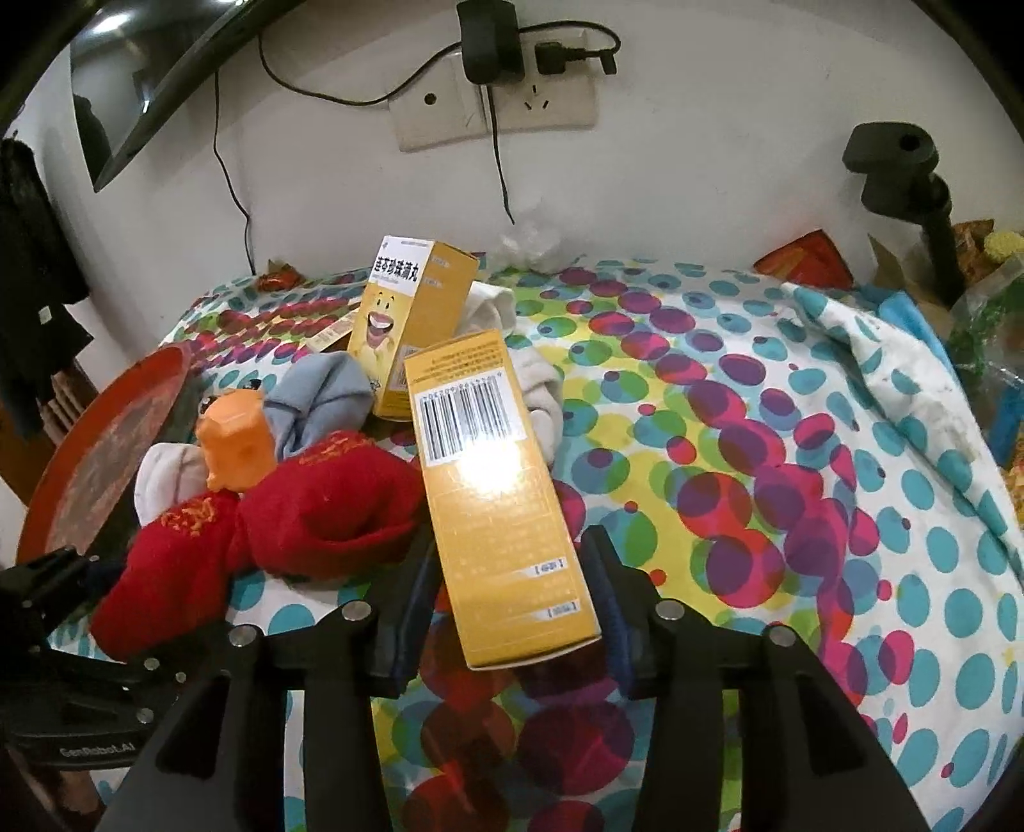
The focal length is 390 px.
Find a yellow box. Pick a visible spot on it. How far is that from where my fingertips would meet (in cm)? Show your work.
Where the fingertips would meet: at (514, 543), depth ≈ 12.9 cm
Yellow box: at (513, 576), depth ≈ 8.4 cm
Forward = object depth - fingertip depth = 8.4 - 12.9 = -4.5 cm
Right of the fingertips ≈ 0.0 cm
Down from the fingertips ≈ -0.5 cm
Distance = sqrt(forward^2 + right^2 + down^2) = sqrt((-4.5)^2 + 0.0^2 + (-0.5)^2) = 4.5 cm
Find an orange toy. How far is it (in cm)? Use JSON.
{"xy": [232, 431], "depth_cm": 14.9}
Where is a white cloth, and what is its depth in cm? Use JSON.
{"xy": [538, 379], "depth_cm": 15.8}
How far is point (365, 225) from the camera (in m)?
0.345
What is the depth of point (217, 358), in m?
0.318
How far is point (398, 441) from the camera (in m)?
0.192
